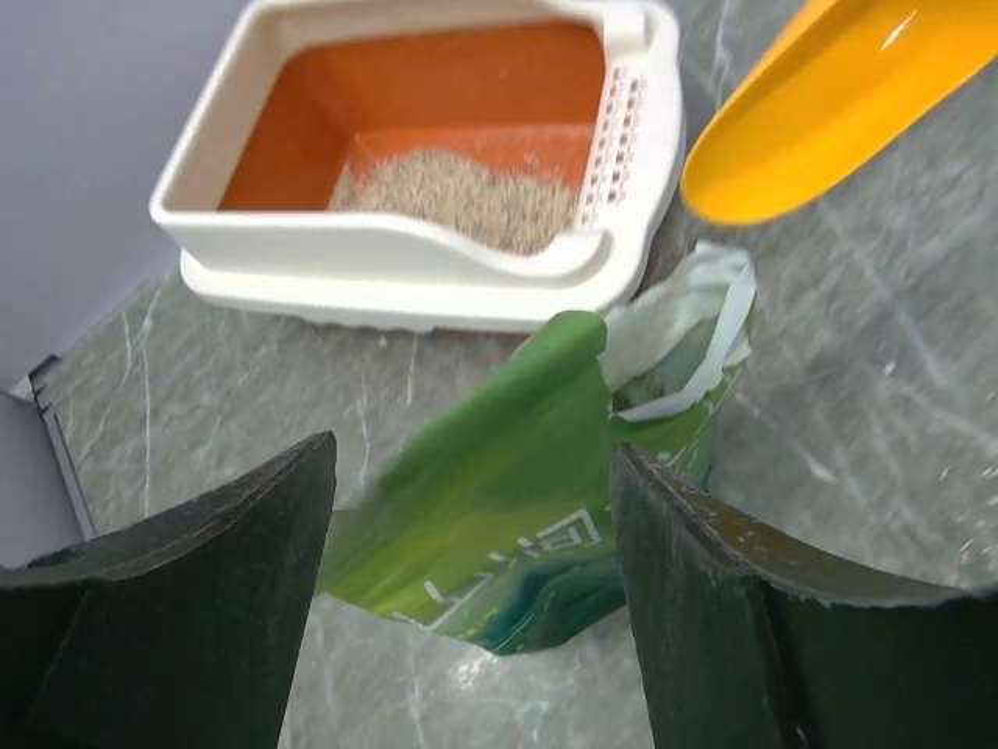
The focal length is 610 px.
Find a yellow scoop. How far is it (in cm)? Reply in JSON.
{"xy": [858, 69], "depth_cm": 21.0}
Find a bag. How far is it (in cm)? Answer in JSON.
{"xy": [479, 542], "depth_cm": 23.4}
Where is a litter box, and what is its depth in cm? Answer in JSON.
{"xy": [541, 89], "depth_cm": 54.3}
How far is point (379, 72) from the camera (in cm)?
57.4
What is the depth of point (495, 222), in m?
0.542
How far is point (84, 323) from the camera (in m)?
0.685
